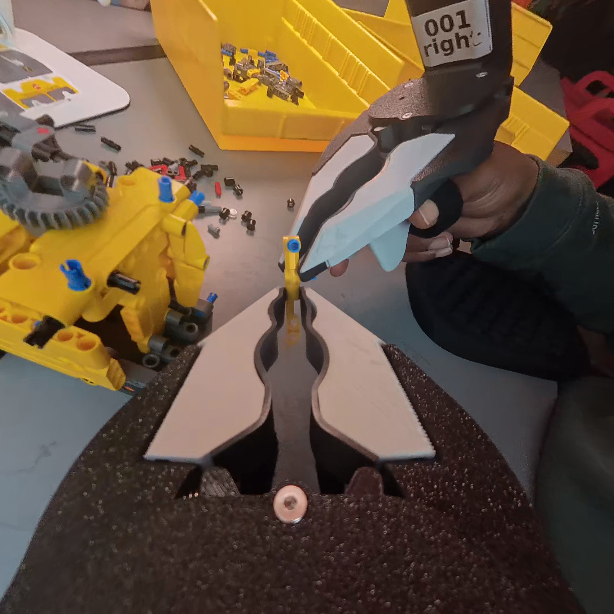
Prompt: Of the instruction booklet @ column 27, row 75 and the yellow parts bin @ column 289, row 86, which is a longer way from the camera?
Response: The yellow parts bin is more distant.

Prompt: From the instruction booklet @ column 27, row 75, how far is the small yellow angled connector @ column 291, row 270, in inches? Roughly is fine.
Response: Estimated: 13 inches.

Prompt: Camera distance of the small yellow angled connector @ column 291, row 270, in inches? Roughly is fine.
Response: Maybe 6 inches.

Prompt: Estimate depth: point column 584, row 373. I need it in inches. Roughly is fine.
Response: Estimated at 11 inches.

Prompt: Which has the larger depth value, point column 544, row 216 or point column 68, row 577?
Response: Point column 544, row 216, it's more distant.

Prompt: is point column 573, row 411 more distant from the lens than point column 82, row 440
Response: Yes.

